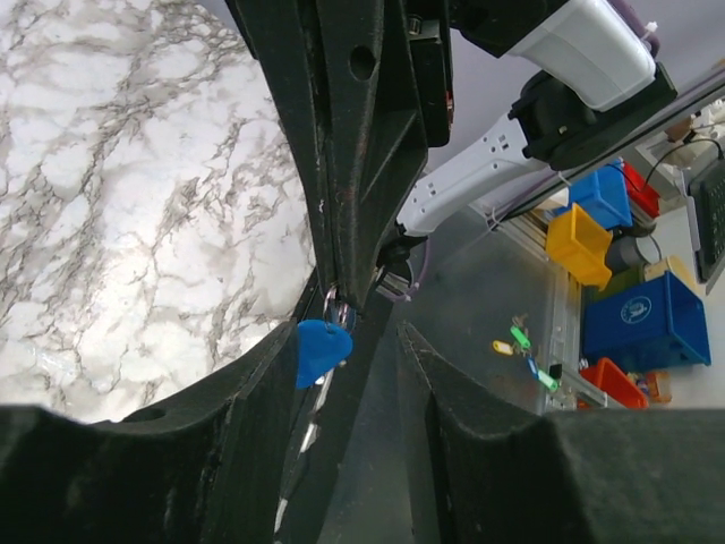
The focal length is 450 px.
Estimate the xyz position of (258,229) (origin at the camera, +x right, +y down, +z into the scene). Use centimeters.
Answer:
(-15.6, -7.0, 64.9)

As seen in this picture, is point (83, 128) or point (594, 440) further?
point (83, 128)

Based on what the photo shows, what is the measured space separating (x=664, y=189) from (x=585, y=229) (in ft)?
0.825

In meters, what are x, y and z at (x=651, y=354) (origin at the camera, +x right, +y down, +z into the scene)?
(1.365, 0.365, 2.092)

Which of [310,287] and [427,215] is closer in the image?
[427,215]

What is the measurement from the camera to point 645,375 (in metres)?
2.239

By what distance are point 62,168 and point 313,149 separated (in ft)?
1.730

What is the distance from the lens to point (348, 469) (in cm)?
59.1

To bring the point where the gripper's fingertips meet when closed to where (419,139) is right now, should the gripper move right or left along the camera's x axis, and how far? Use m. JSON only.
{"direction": "right", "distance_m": 0.029}

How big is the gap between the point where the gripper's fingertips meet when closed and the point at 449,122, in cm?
10.1

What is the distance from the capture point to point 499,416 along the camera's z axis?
7.3cm

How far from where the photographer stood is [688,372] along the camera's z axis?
2.173 metres

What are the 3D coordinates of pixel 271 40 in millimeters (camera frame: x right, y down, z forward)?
(-30, -75, 138)

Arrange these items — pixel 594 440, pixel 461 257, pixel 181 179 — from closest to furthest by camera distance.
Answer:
pixel 594 440
pixel 181 179
pixel 461 257

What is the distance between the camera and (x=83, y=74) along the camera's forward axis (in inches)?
23.11

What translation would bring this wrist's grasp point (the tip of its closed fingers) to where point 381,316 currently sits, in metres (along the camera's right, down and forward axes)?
(0.031, 0.044, 0.560)

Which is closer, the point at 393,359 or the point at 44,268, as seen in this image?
the point at 44,268

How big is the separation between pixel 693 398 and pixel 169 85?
2513 millimetres

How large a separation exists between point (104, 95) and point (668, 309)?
229.6cm

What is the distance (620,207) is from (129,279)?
108.1cm

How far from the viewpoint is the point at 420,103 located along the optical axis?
17.6 centimetres

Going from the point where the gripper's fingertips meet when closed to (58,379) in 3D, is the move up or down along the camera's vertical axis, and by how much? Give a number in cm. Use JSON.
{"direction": "down", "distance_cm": 8.7}

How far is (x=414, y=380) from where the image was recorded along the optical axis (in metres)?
0.096

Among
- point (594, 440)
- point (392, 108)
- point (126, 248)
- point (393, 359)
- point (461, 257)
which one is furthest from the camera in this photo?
point (461, 257)

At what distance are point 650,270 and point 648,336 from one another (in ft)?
1.833

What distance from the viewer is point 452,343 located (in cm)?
77.0

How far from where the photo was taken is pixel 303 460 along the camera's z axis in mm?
564
